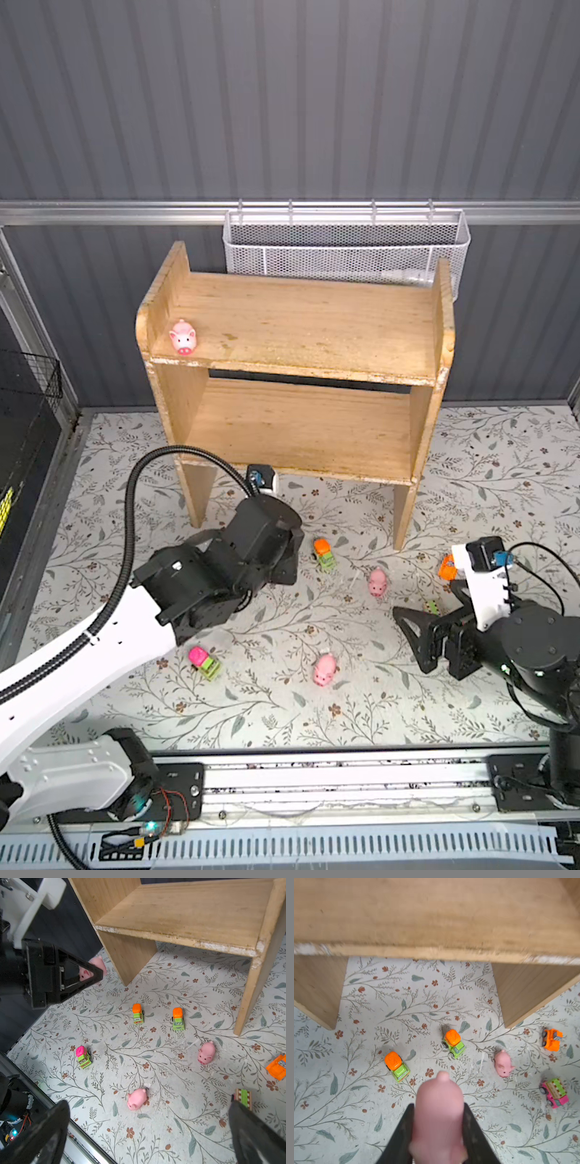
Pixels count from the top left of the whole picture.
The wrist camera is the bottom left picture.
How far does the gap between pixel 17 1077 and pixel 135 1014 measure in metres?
0.39

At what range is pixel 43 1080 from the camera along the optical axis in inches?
18.61

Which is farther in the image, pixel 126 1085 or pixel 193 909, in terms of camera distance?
pixel 126 1085

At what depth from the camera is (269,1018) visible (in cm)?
36.3

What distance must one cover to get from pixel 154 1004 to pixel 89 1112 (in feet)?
1.04

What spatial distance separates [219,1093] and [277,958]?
1.313ft

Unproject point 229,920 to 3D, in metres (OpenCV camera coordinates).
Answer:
(0.140, -0.153, 0.252)

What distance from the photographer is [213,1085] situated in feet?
1.08

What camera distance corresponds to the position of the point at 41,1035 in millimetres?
578

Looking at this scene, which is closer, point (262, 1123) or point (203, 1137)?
point (262, 1123)

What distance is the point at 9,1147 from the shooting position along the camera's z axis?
6.4 centimetres

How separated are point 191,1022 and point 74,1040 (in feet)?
1.18

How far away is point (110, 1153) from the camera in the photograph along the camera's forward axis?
1.070ft

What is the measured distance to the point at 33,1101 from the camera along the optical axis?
43.8 cm

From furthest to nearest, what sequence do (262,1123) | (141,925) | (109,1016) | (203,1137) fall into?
(109,1016) > (141,925) > (203,1137) > (262,1123)

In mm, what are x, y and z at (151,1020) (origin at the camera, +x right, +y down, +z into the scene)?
(26, -2, 466)

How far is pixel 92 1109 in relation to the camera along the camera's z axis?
1.261 feet
